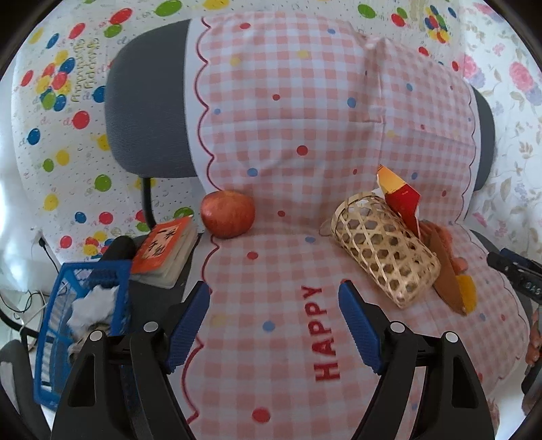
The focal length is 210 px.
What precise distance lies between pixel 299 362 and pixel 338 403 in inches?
2.14

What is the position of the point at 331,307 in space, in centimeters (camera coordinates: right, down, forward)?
(6.2, 8.1, 20.4)

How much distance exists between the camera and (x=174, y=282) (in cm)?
22.8

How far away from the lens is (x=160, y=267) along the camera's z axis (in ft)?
0.705

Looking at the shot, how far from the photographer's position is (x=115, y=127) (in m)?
0.222

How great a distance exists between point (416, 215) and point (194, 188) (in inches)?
16.91

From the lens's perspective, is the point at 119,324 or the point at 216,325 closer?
the point at 119,324

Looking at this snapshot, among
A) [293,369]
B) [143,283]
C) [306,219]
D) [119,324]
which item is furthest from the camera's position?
[306,219]

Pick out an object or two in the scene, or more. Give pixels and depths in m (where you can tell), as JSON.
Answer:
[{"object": "pink checked cloth", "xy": [288, 135], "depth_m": 0.254}, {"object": "blue crate", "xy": [51, 338]}, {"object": "grey chair", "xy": [146, 102], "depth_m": 0.215}, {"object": "small orange book", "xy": [166, 250], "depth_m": 0.234}, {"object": "folded carton", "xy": [400, 200], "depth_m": 0.184}, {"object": "apple", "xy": [228, 214], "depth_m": 0.282}]

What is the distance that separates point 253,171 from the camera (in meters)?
0.290

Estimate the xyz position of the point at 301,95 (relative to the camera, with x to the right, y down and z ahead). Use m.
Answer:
(0.037, -0.172, 0.225)

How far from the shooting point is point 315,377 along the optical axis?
147 mm

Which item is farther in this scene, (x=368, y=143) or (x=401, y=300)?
(x=368, y=143)

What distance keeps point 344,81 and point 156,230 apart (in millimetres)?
341

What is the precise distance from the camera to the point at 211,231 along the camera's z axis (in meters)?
0.292

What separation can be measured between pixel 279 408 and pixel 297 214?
27.2 cm

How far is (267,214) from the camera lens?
34.3 centimetres

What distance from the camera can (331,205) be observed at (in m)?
0.324
